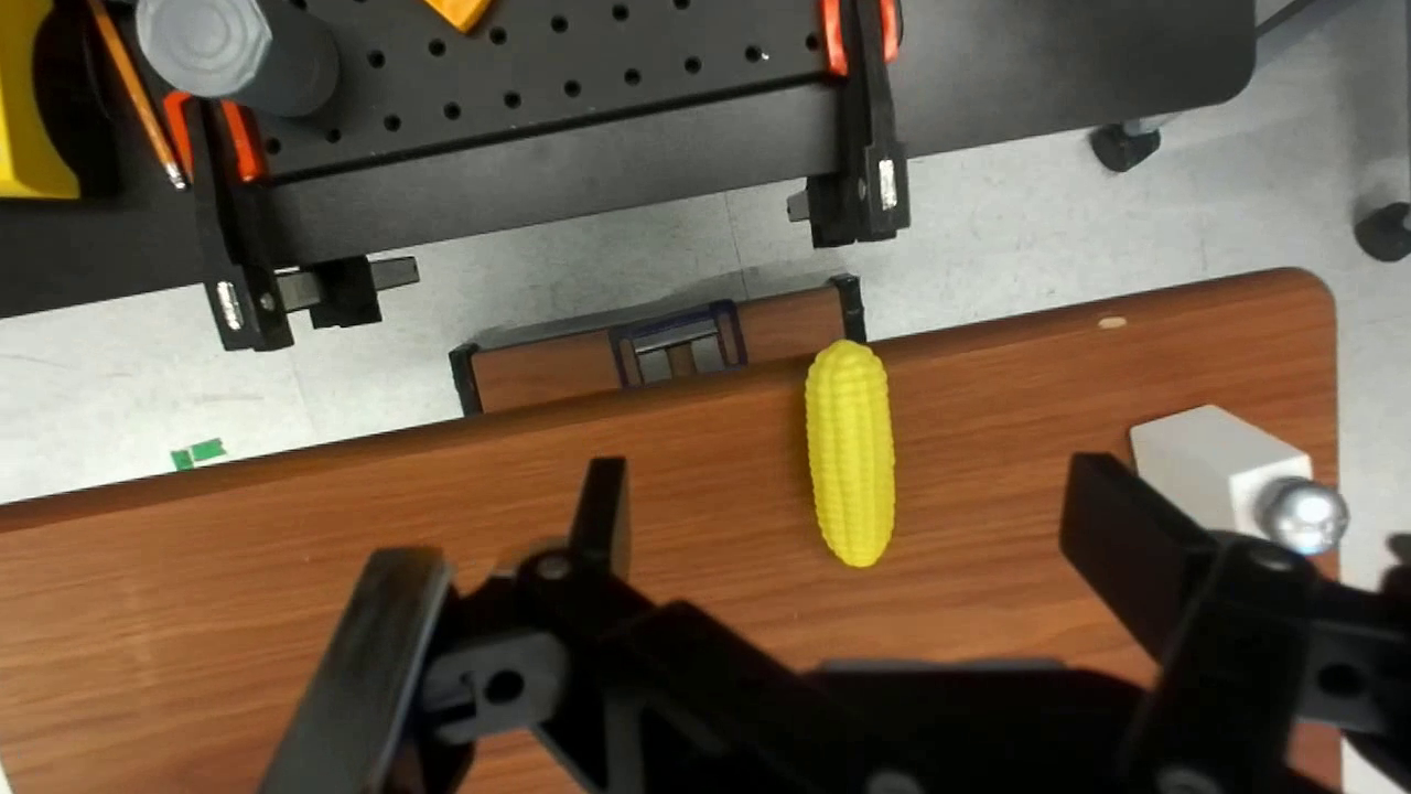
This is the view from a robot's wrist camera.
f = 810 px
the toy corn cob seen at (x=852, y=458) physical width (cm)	3.3
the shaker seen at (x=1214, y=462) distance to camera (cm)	29.4
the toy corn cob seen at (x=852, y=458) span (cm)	9.3
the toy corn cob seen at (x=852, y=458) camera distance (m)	0.311
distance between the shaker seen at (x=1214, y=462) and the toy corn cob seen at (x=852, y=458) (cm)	12.9
